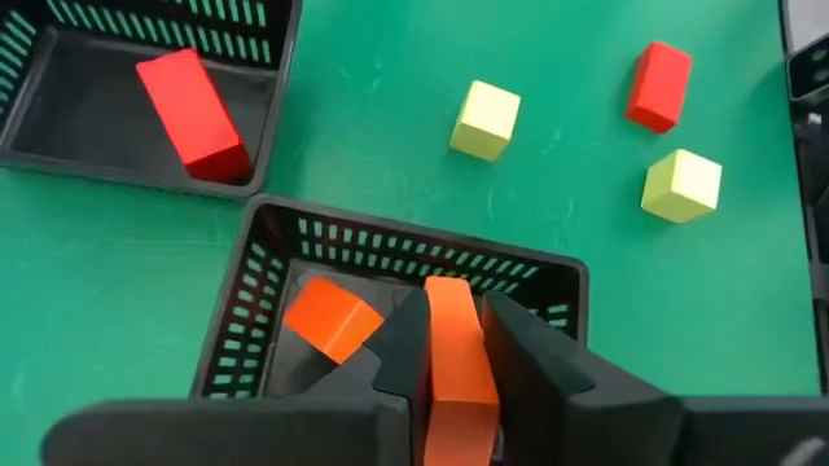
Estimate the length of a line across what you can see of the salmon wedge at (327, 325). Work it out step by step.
Physical size ≈ 3.1 cm
Edge pixels: (313, 346), (350, 293)
Size in pixels = √((350 - 313)² + (346 - 293)²) = 65 px
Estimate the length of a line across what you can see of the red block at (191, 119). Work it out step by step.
Physical size ≈ 3.2 cm
Edge pixels: (166, 132), (223, 104)
Size in pixels = √((223 - 166)² + (132 - 104)²) = 64 px
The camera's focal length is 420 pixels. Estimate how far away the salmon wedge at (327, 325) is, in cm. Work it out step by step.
Distance = focal length × physical size / size in pixels = 420 × 3.1 / 65 = 20.0 cm
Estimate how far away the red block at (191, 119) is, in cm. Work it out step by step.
Distance = focal length × physical size / size in pixels = 420 × 3.2 / 64 = 21.0 cm
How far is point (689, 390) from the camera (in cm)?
26.6
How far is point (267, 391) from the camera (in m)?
0.220
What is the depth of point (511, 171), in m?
0.283
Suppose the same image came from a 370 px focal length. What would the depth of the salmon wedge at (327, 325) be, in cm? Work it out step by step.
Distance = focal length × physical size / size in pixels = 370 × 3.1 / 65 = 17.6 cm
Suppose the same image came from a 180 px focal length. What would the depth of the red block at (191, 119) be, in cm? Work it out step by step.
Distance = focal length × physical size / size in pixels = 180 × 3.2 / 64 = 9.0 cm
